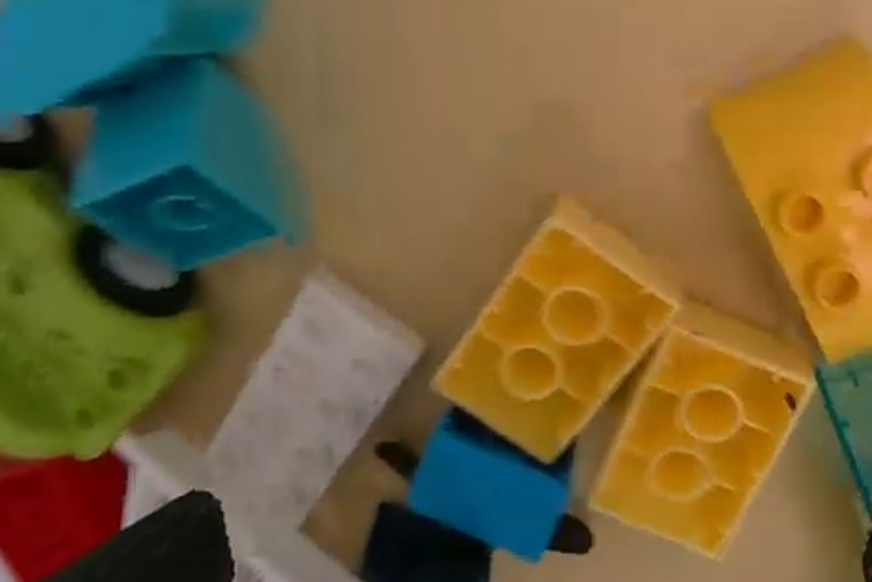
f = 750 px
If a scanner read the photo column by column starting from the left, which would it reach first: the small blue block @ column 495, row 485 or the orange-yellow block @ column 846, row 197?
Answer:
the small blue block
A person stands across from the camera looking straight at it. To that person, is the small blue block @ column 495, row 485 on the left or right side of the orange-yellow block @ column 846, row 197?
Answer:
right
